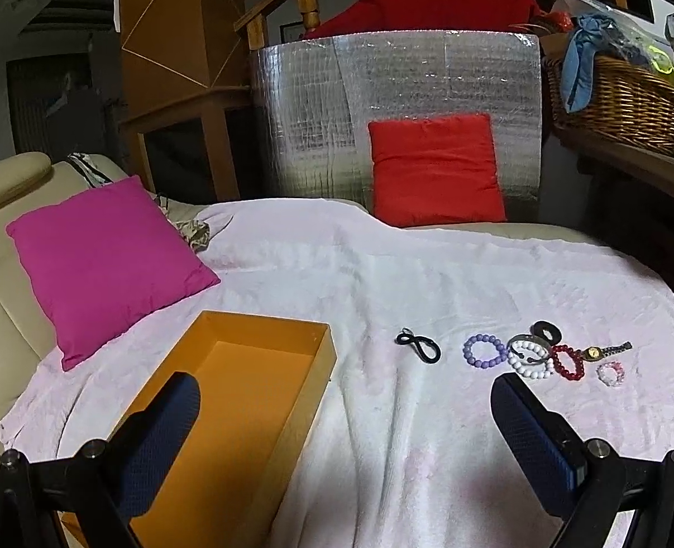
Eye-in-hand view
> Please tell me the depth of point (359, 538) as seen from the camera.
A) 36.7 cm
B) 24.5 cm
B)
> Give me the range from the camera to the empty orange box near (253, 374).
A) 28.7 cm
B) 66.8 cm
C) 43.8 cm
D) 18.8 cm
C)
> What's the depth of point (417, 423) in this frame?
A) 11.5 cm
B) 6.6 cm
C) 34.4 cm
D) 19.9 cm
C)
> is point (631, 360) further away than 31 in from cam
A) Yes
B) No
B)
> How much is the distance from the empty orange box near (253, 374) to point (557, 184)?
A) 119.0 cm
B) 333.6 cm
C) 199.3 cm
A)
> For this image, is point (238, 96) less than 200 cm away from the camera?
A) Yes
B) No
A)
